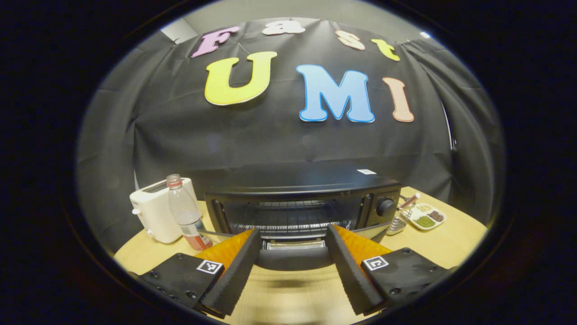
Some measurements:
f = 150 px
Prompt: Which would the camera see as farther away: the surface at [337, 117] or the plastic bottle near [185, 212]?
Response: surface at [337, 117]

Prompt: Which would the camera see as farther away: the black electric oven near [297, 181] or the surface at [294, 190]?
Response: black electric oven near [297, 181]

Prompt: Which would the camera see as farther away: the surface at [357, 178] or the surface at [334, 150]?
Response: surface at [334, 150]

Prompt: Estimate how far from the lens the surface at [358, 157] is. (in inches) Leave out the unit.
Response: 22.9

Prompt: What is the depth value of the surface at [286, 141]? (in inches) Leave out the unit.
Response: 21.8

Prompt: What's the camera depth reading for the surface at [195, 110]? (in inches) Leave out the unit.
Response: 19.6

